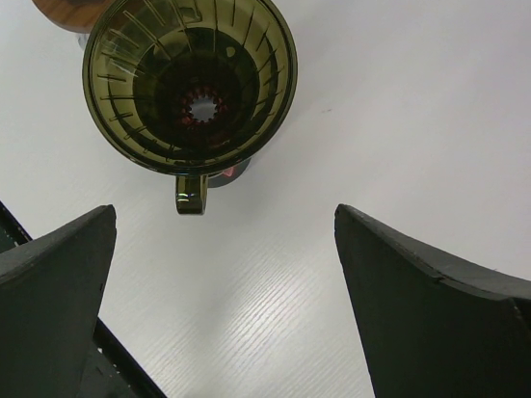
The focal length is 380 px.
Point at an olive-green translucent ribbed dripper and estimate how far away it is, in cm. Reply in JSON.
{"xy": [191, 61], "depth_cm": 24.5}
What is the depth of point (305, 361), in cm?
36.4
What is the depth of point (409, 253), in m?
0.09
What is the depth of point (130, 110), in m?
0.21
